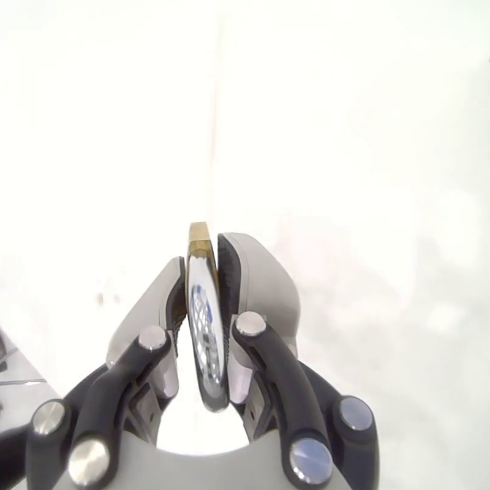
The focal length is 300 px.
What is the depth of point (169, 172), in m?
0.187
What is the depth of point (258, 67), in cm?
14.1
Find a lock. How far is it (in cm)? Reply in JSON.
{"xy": [203, 319], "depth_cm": 9.7}
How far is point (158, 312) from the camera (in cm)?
9.6
